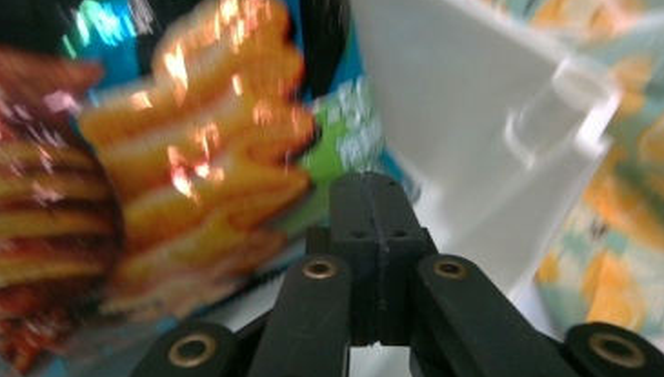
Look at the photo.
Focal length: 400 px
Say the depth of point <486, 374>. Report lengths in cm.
roughly 5.0 cm
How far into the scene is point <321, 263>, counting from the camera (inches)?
roughly 2.9 in
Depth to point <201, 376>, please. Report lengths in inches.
roughly 2.1 in
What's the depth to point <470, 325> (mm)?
roughly 59 mm
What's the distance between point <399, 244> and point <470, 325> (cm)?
roughly 2.4 cm
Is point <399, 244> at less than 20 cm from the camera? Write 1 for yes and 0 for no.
1
